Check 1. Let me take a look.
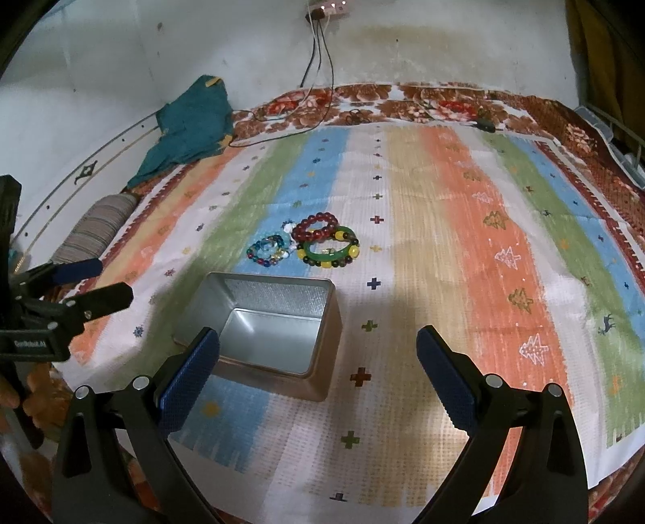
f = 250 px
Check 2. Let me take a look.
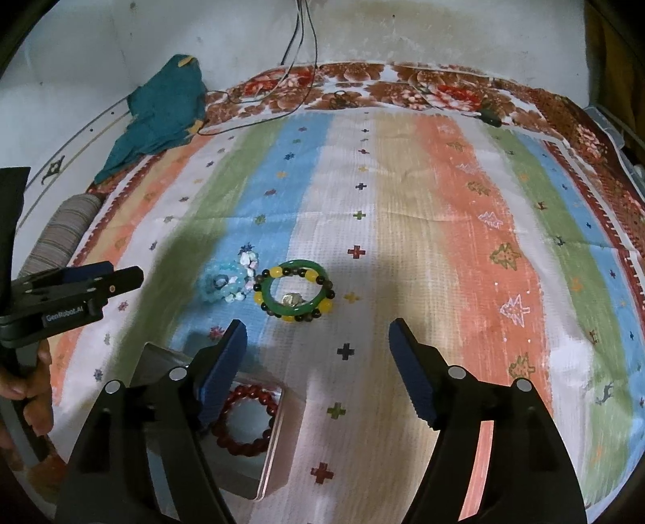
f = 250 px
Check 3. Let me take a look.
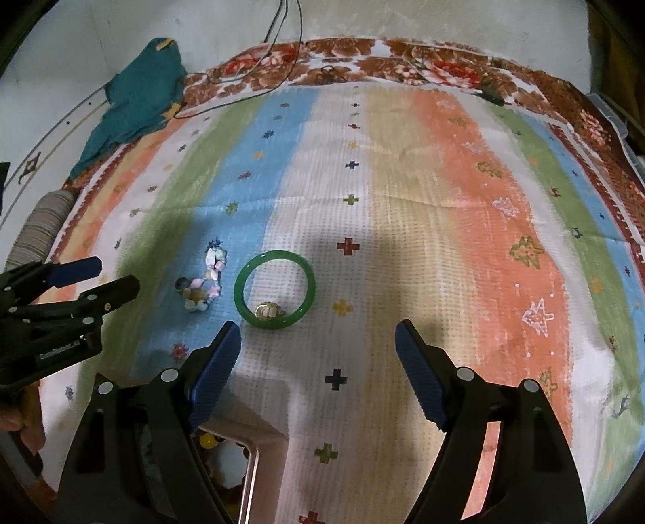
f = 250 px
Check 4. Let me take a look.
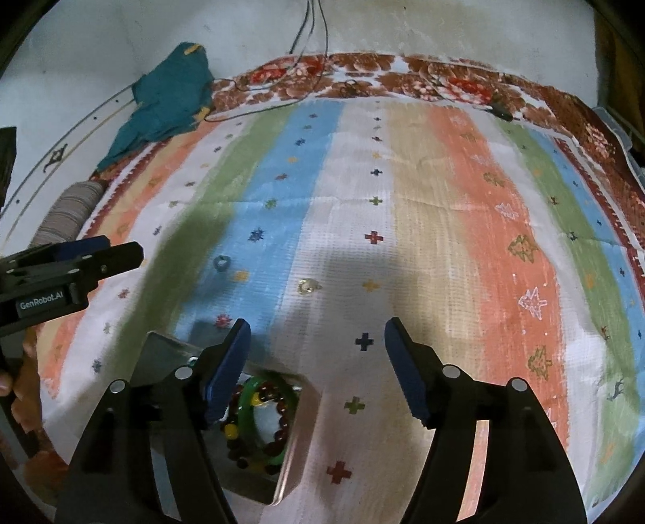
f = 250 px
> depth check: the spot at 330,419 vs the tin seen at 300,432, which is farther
spot at 330,419
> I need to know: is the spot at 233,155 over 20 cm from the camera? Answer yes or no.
Yes
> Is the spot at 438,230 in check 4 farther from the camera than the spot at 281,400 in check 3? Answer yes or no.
Yes
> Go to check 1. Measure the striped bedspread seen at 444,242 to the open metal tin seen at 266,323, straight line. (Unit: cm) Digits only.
24.8
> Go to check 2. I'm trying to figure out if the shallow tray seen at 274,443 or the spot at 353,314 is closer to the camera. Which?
shallow tray seen at 274,443
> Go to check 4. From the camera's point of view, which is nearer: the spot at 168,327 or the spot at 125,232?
spot at 168,327
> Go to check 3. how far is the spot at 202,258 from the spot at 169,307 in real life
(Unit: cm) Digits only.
6.3
